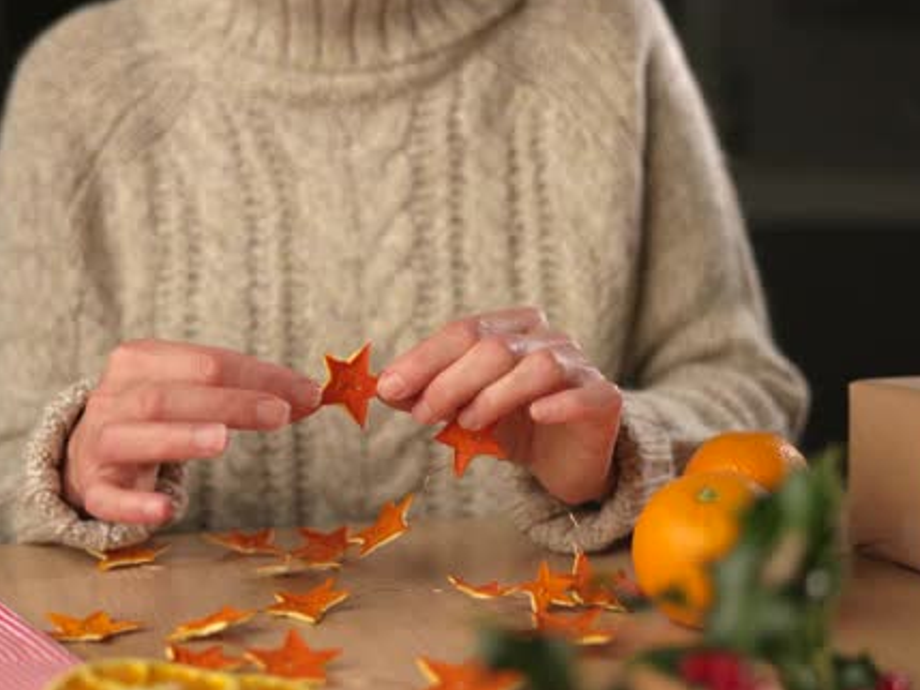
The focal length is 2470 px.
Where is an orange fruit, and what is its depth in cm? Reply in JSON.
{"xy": [689, 538], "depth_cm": 118.8}
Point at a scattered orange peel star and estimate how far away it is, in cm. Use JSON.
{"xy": [468, 684], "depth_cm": 109.6}
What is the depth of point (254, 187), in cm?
170.6
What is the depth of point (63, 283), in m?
1.669
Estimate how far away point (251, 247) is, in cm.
169.9
